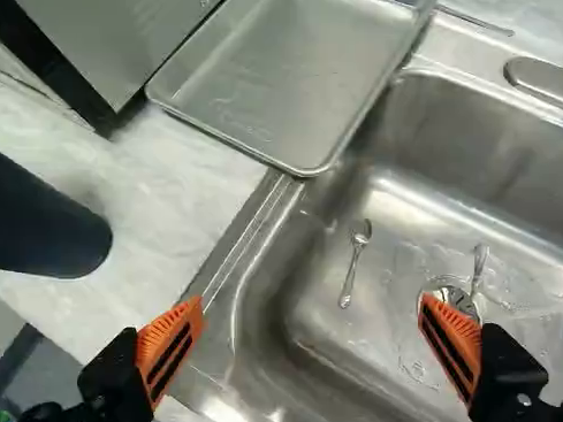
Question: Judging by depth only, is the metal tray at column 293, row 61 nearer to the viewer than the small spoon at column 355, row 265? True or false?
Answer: True

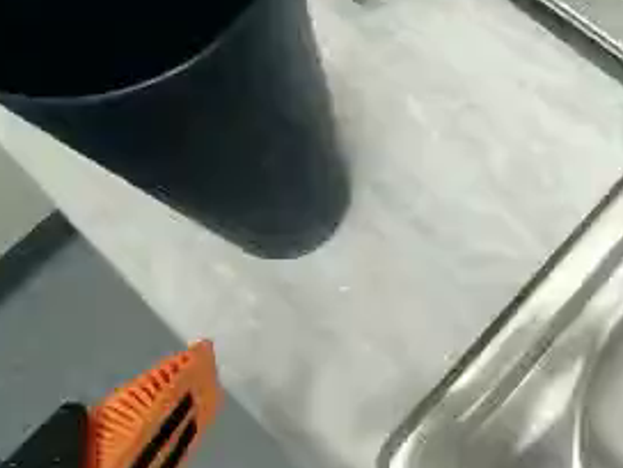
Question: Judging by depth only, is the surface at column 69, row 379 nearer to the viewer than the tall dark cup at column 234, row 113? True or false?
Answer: False

